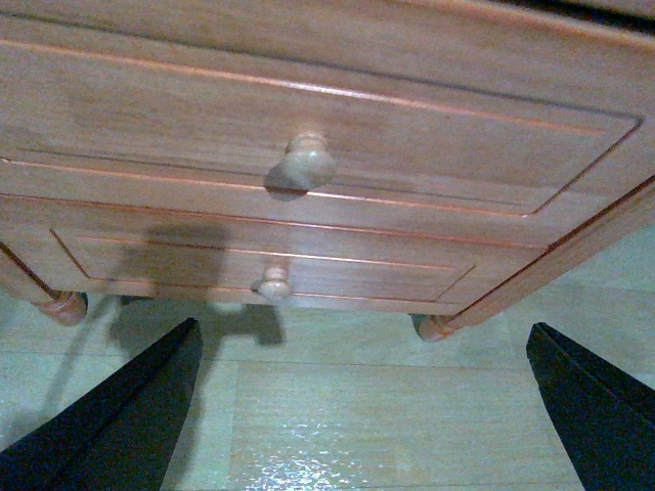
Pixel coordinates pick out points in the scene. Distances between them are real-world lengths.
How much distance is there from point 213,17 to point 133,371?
107 mm

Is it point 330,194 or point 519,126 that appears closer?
point 519,126

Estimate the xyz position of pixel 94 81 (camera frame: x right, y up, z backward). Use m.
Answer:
(-0.082, 0.060, -0.143)

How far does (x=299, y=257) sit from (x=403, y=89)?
0.461ft

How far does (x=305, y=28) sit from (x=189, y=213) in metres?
0.122

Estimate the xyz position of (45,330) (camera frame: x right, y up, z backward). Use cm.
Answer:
(-29.6, -8.4, -42.6)

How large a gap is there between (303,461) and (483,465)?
20.2cm

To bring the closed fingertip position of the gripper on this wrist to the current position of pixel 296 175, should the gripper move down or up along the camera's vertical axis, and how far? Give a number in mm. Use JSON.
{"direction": "up", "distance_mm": 53}

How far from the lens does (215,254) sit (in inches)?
10.29

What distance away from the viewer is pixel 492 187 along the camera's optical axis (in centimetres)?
19.9

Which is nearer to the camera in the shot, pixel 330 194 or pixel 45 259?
pixel 330 194

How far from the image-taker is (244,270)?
0.930 feet

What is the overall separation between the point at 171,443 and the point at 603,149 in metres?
0.198

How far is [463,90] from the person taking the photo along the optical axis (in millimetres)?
147

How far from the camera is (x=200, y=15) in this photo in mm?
125

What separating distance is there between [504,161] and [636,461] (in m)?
0.138

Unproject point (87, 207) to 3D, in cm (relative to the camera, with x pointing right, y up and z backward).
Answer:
(-12.6, 2.3, -21.3)

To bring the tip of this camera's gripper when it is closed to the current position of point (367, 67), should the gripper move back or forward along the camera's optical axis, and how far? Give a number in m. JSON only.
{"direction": "forward", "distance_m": 0.039}

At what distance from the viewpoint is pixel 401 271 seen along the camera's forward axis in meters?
0.287

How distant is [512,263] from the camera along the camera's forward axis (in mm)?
276

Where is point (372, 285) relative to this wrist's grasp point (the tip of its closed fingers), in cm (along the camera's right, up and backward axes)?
(2.5, -0.5, -20.8)

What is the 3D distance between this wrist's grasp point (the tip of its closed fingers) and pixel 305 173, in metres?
0.088

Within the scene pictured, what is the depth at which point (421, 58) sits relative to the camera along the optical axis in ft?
0.449

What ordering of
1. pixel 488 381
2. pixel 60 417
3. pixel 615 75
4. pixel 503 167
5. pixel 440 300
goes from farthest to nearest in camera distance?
1. pixel 488 381
2. pixel 440 300
3. pixel 503 167
4. pixel 615 75
5. pixel 60 417

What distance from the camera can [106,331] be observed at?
43.7cm

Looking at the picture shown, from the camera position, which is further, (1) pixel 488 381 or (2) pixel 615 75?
(1) pixel 488 381

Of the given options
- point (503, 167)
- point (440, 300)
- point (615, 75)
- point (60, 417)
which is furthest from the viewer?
point (440, 300)
